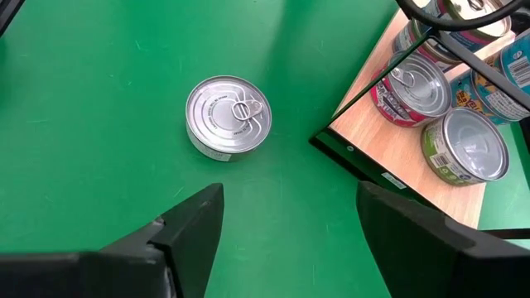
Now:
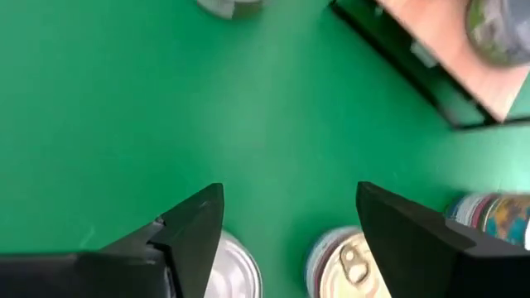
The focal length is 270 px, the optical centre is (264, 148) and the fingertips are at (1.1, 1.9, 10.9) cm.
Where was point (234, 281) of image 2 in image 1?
out of view
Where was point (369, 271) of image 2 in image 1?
out of view
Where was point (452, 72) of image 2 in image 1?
[420, 194]
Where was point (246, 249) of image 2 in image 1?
out of view
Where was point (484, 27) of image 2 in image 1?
[438, 158]
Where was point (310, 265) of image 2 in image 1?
out of view
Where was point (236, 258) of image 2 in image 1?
out of view
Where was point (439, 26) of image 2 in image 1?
[401, 158]
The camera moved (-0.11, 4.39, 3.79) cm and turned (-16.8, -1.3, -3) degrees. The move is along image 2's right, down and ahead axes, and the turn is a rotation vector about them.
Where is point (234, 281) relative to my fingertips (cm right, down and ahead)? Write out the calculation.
In image 1: out of view, so can't triangulate
Depth by eye: about 18.8 cm
Right of the camera = (x - centre x) * depth / focal length = (234 - 264) * 18.8 / 270 = -2.1 cm
Down from the camera = (y - centre y) * depth / focal length = (281 - 148) * 18.8 / 270 = 9.3 cm
Offset = (right, down, depth) - fingertips = (-2.1, 9.3, 18.8) - (1.1, 1.9, 10.9) = (-3.2, 7.4, 7.9) cm
Between the fingers? no
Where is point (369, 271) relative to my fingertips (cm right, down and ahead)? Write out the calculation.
In image 1: out of view, so can't triangulate
Depth by eye: about 20.6 cm
Right of the camera: about 8.2 cm
Down from the camera: about 9.6 cm
Offset = (right, down, depth) - fingertips = (8.2, 9.6, 20.6) - (1.1, 1.9, 10.9) = (7.1, 7.7, 9.7) cm
Between the fingers? no
